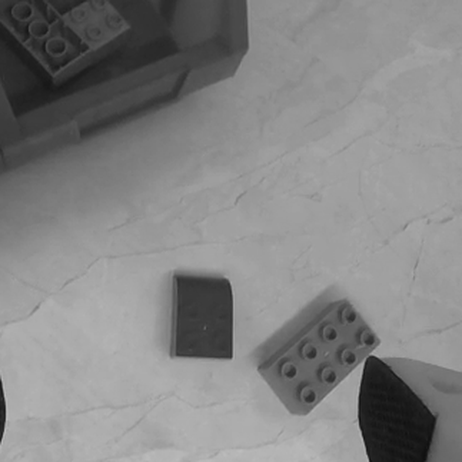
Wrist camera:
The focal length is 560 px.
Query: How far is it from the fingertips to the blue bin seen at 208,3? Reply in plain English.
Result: Roughly 10.5 in.
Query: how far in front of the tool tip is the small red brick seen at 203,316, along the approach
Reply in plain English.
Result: 7.0 in.
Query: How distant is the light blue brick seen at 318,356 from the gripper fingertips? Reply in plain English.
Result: Roughly 9.3 in.
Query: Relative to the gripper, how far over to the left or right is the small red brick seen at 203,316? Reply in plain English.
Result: Close to 0.6 in right.
